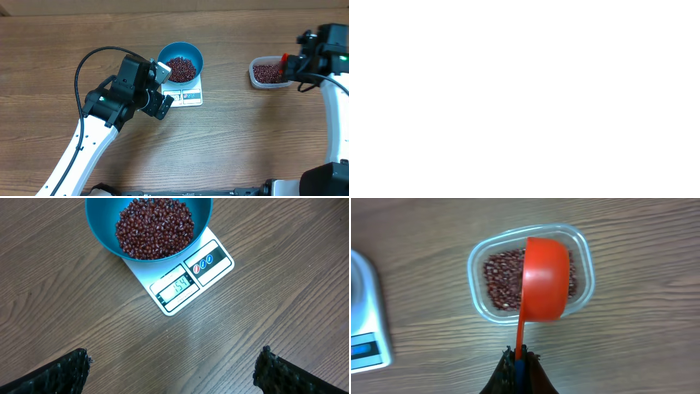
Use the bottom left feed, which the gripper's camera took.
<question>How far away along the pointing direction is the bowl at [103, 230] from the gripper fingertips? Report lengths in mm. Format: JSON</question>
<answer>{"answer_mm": 200}</answer>
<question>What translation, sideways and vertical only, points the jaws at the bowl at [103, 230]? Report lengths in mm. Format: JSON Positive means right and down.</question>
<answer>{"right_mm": -103, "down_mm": -45}</answer>
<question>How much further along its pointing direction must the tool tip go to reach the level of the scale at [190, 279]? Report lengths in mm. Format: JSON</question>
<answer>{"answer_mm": 214}</answer>
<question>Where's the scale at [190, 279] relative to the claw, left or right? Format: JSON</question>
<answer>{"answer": "right"}</answer>
